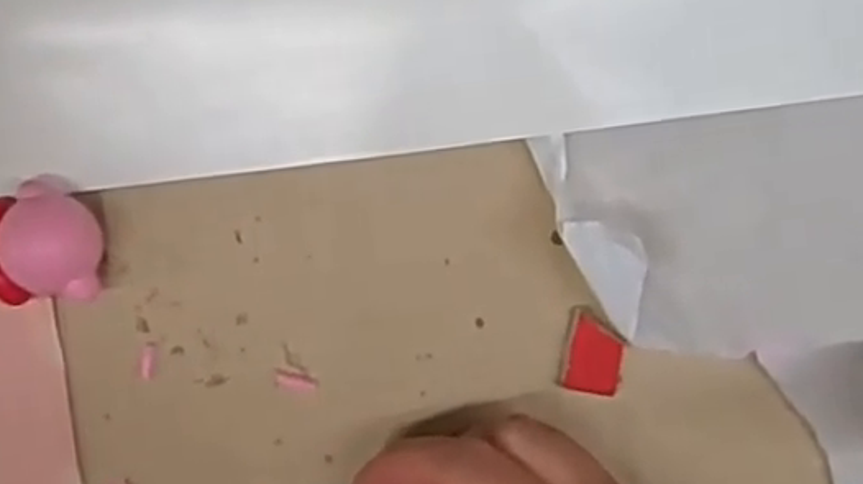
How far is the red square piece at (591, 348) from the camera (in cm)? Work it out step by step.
Edge pixels: (596, 314), (581, 395)
Real size ≈ 2.6 cm
Size in the image = √((596 - 581)² + (395 - 314)²) = 82 px
Focal length ≈ 1070 px
Depth = focal length × real size / size in the image = 1070 × 2.6 / 82 = 33.9 cm
